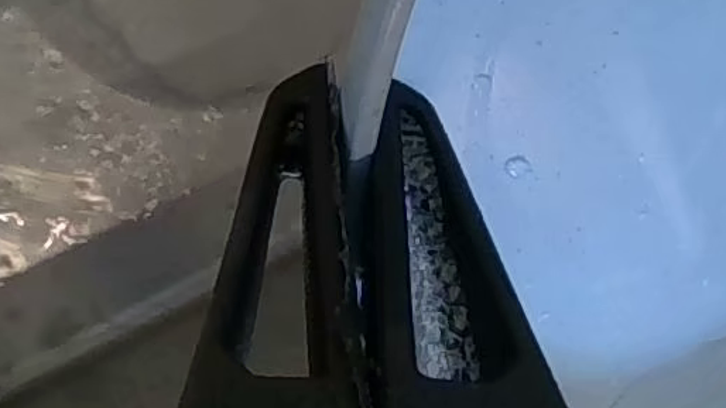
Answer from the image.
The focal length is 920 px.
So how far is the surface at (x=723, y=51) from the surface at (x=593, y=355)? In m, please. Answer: 0.064
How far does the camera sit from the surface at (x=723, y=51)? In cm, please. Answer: 17.8
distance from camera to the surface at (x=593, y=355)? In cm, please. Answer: 19.5
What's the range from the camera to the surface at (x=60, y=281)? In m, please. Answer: 0.451
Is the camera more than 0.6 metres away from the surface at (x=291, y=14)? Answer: no
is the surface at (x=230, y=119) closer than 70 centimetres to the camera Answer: yes
